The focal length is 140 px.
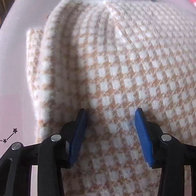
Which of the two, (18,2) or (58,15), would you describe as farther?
(18,2)

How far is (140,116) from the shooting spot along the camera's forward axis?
0.107m

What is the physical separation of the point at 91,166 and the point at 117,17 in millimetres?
180

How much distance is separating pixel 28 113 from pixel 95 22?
0.465 feet

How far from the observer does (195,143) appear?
0.115 metres

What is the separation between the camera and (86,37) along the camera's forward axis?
0.497ft

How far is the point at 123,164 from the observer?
0.110m

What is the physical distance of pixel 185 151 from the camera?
0.069 meters

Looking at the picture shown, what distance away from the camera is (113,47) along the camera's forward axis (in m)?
0.147

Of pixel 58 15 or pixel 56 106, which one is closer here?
pixel 56 106

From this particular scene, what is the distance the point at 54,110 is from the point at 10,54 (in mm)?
139

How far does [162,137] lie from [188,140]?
68mm

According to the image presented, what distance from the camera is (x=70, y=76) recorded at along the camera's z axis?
0.135 m

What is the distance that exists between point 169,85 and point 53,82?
0.379ft

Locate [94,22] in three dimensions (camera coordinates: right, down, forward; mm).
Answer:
(-7, -98, 161)

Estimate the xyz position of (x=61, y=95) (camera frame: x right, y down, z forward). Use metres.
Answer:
(-0.032, -0.002, 0.120)

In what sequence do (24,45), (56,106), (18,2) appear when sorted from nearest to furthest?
(56,106), (24,45), (18,2)

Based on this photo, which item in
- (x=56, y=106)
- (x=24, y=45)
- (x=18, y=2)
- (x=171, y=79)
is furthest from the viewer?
(x=18, y=2)

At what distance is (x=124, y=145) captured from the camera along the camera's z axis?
117mm

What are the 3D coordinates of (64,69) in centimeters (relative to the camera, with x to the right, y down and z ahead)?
(-3.4, -2.8, 13.4)

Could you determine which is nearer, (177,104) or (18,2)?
(177,104)

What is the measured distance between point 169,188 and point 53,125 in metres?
0.092

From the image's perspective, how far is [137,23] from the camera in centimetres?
16.1
